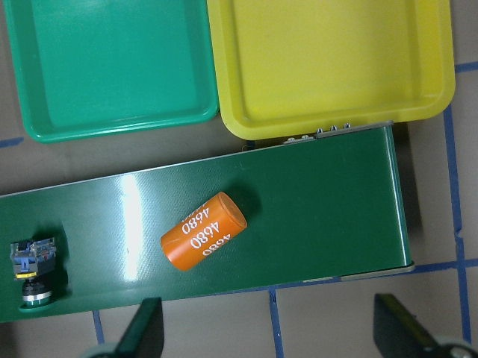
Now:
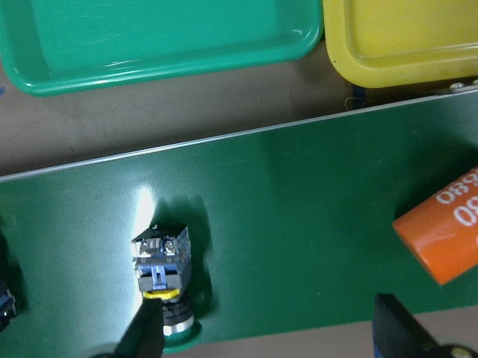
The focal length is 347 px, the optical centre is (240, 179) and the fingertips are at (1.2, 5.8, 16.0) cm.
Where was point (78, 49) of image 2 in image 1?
[72, 114]
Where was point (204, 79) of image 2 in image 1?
[151, 133]
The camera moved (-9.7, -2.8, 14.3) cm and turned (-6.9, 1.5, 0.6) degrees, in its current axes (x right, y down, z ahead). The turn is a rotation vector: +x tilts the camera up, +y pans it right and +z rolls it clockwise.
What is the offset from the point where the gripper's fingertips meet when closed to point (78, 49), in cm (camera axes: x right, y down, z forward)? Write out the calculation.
In image 1: (72, 114)
Lens distortion: small
With the camera's turn undone = (72, 114) rotated by (6.9, -1.5, -0.6) degrees = (54, 70)
Disparity in x = 54 - 78 = -24 px
Pixels from centre = 54 - 240 = -186 px
Depth = (focal length * move right - pixels from centre * move ahead) / disparity = (347 * (-9.7) - (-186) * 14.3) / (-24) = (-3365.9 - (-2659.8)) / (-24) = -706.1 / (-24) = 29.4 cm
Right of the camera = (x - centre x) * depth / focal length = (78 - 240) * 29.4 / 347 = -13.7 cm
Down from the camera = (y - centre y) * depth / focal length = (49 - 179) * 29.4 / 347 = -11.0 cm
From the fingertips = (right, down, depth) - fingertips = (-13.7, -11.0, 29.4) - (1.2, 5.8, 16.0) = (-14.9, -16.8, 13.4) cm
Would the fingertips close on that exact spot? no
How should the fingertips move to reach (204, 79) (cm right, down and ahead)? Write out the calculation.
In image 1: (151, 133)
Lens distortion: small
With the camera's turn undone = (151, 133) rotated by (6.9, -1.5, -0.6) degrees = (138, 90)
Disparity in x = 138 - 204 = -66 px
Pixels from centre = 138 - 240 = -102 px
Depth = (focal length * move right - pixels from centre * move ahead) / disparity = (347 * (-9.7) - (-102) * 14.3) / (-66) = (-3365.9 - (-1458.6)) / (-66) = -1907.3 / (-66) = 28.9 cm
Right of the camera = (x - centre x) * depth / focal length = (204 - 240) * 28.9 / 347 = -3.0 cm
Down from the camera = (y - centre y) * depth / focal length = (79 - 179) * 28.9 / 347 = -8.3 cm
From the fingertips = (right, down, depth) - fingertips = (-3.0, -8.3, 28.9) - (1.2, 5.8, 16.0) = (-4.2, -14.1, 12.9) cm
Would the fingertips close on that exact spot? no
